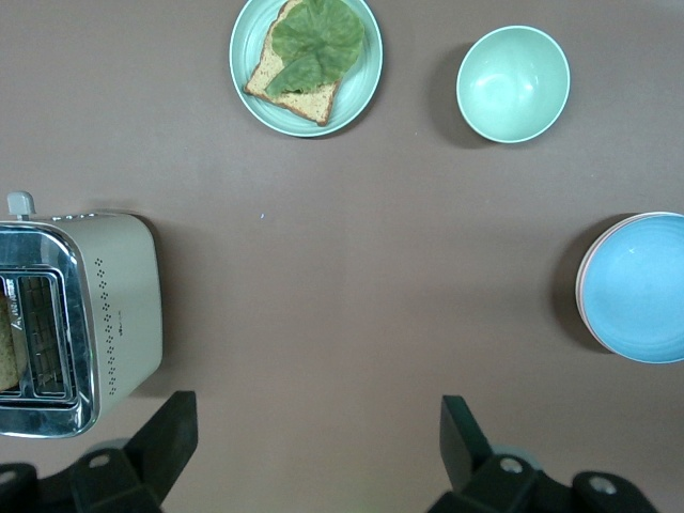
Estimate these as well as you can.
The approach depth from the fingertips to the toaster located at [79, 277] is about 10.9 inches.
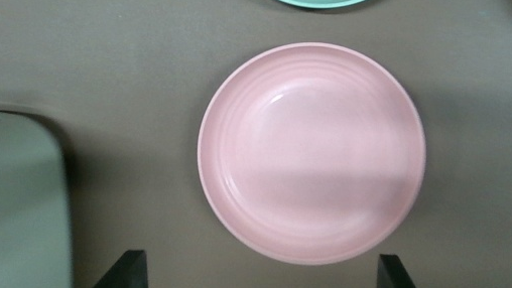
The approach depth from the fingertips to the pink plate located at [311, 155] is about 8.0 inches.
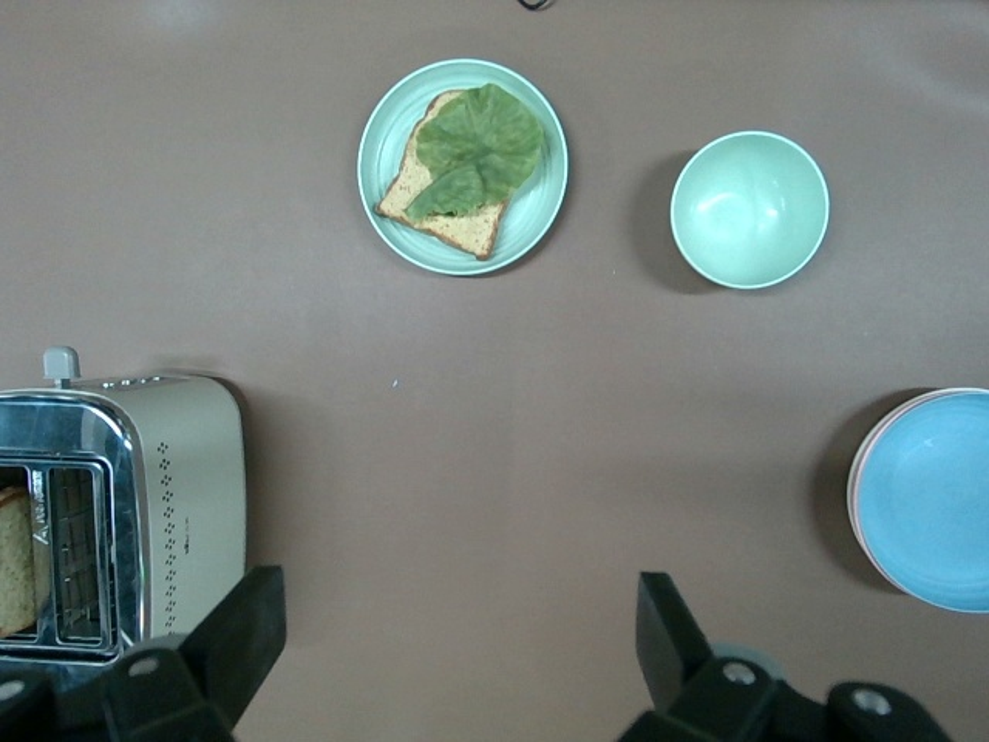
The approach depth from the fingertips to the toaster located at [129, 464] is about 11.1 inches.
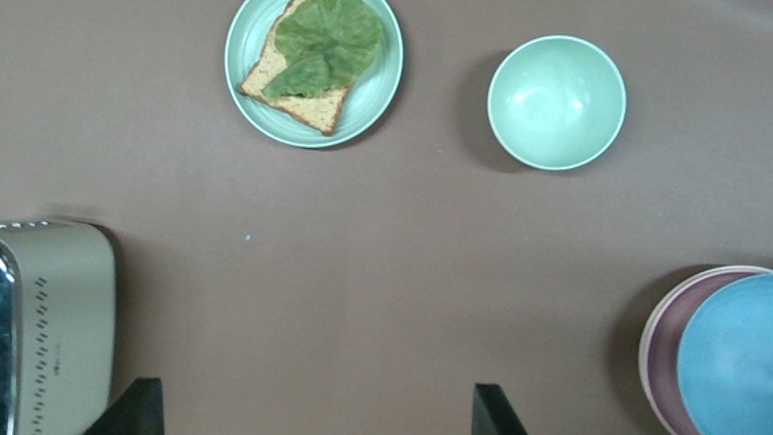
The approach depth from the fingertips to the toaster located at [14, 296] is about 11.6 inches.
